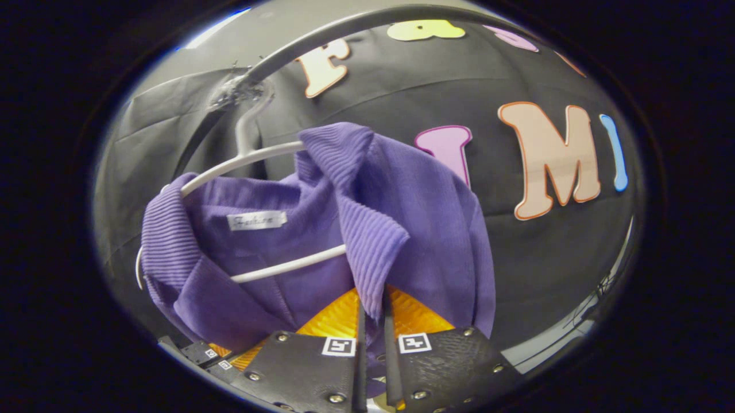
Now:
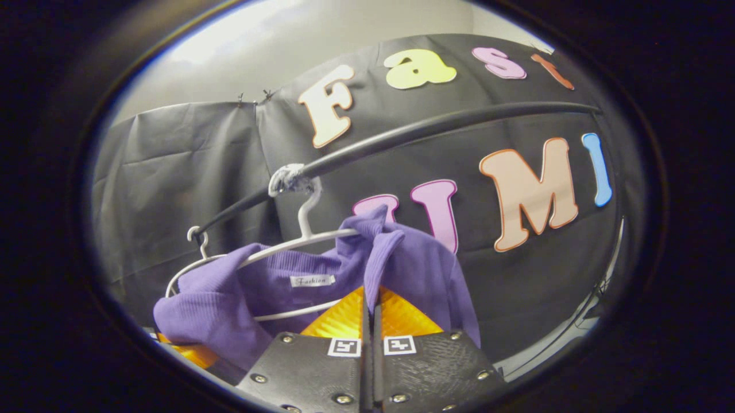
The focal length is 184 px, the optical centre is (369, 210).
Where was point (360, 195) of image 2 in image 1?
hidden
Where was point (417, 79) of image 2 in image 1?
[421, 33]
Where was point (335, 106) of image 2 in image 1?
[331, 58]
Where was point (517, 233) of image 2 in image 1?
[541, 200]
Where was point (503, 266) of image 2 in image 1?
[523, 238]
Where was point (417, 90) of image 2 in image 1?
[422, 42]
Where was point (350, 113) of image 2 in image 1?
[347, 61]
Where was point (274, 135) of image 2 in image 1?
hidden
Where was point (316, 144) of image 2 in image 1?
[308, 94]
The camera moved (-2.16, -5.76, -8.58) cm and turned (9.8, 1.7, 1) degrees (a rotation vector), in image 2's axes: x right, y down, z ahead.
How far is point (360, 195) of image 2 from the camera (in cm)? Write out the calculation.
Same point in image 1: hidden, so can't triangulate
Depth by eye ≈ 54.6 cm
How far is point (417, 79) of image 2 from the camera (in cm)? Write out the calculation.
Same point in image 1: (421, 33)
Lens distortion: too large to triangulate
Depth by eye ≈ 43.4 cm
